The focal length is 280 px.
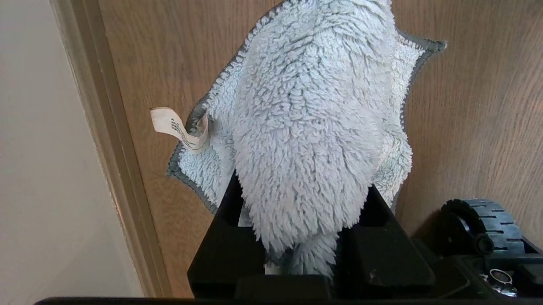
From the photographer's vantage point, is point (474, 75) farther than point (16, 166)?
Yes

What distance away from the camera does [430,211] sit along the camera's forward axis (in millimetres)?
543

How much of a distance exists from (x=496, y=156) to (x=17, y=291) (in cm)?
71.7

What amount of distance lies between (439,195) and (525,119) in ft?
0.613

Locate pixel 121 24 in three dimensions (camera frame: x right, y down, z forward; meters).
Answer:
(-0.222, -0.198, 0.411)

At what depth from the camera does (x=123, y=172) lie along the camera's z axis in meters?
0.460

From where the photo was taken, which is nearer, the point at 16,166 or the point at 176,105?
the point at 16,166

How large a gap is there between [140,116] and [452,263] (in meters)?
0.516

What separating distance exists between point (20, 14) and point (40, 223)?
0.231 m

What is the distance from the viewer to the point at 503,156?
19.44 inches

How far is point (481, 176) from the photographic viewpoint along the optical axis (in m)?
0.511

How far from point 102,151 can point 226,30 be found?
0.860 ft

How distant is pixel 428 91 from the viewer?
449 mm

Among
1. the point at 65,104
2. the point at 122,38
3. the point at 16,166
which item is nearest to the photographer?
the point at 16,166

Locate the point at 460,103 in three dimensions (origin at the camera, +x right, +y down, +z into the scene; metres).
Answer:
(0.316, -0.089, 0.457)

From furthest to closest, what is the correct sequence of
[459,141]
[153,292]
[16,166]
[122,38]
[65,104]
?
[153,292]
[459,141]
[122,38]
[65,104]
[16,166]

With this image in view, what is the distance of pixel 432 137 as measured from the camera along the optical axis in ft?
1.579

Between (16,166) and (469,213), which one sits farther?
(469,213)

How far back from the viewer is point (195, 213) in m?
0.551

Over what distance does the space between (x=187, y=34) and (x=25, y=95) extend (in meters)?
0.218

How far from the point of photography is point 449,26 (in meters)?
0.409

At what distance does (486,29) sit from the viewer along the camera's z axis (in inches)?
16.16

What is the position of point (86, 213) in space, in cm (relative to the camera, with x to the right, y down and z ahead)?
(-26.5, 8.2, 39.7)
